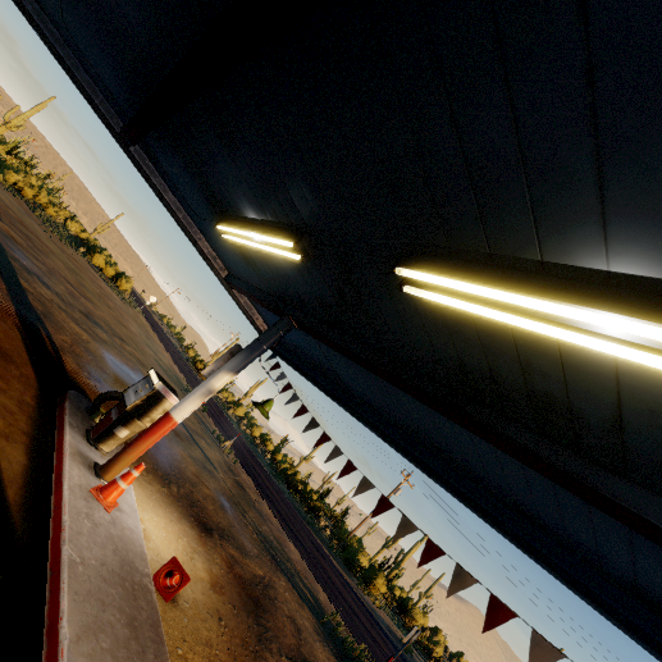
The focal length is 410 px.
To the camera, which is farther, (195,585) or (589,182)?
(195,585)

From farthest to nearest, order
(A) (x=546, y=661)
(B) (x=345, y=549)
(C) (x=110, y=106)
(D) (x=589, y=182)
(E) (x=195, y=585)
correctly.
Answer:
(B) (x=345, y=549), (C) (x=110, y=106), (E) (x=195, y=585), (A) (x=546, y=661), (D) (x=589, y=182)

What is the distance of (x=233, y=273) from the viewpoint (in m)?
9.65

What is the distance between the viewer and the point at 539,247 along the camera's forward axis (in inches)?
87.2

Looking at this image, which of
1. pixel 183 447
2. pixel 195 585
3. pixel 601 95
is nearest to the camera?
pixel 601 95

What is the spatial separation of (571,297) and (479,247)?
0.64m

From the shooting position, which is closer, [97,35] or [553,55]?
[553,55]

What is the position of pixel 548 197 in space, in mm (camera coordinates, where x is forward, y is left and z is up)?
(1985, -1008, 616)

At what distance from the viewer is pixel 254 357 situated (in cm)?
688

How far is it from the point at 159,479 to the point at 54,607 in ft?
18.0

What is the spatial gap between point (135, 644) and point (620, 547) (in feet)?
15.7

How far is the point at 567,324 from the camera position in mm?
2249

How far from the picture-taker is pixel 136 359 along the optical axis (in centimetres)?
1901

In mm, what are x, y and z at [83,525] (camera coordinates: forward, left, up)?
(4744, 3005, -2364)

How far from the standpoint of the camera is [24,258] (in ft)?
47.1

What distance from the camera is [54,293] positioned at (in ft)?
46.3

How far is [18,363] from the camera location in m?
7.11

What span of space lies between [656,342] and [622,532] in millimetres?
2522

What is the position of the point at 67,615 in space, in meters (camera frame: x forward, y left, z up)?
(3.49, 2.39, -2.57)

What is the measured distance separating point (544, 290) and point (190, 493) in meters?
9.95

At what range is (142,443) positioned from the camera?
6.27 metres

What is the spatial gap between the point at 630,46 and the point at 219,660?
723 cm
